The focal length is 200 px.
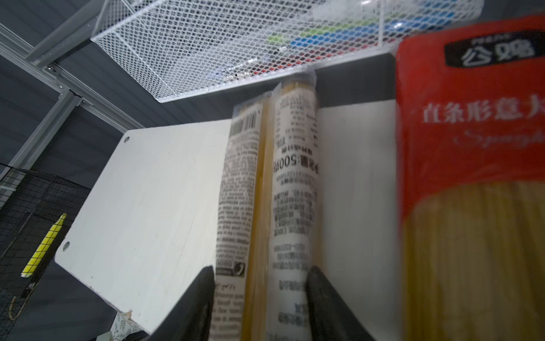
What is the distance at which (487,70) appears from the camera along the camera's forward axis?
0.108 m

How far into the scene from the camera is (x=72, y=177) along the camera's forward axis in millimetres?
536

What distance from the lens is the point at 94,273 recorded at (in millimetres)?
205

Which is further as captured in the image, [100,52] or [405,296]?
[100,52]

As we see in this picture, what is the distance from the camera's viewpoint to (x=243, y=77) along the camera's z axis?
0.230 m

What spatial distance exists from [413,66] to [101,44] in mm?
334

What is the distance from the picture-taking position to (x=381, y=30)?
17.0cm

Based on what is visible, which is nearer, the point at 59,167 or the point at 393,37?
the point at 393,37

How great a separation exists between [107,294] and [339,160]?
249mm

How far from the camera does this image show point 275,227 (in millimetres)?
113

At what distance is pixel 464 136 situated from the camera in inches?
3.92

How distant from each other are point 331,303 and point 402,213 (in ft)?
0.205

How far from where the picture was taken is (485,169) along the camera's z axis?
0.300 ft

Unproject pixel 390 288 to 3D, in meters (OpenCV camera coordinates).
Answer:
(0.063, 0.059, 0.110)

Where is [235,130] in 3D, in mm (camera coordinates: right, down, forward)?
(-34, -34, 173)

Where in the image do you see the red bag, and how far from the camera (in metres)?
[474, 147], 0.096 metres

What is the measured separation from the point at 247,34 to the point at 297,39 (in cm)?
5.8

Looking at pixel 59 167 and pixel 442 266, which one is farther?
pixel 59 167

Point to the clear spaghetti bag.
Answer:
[264,192]
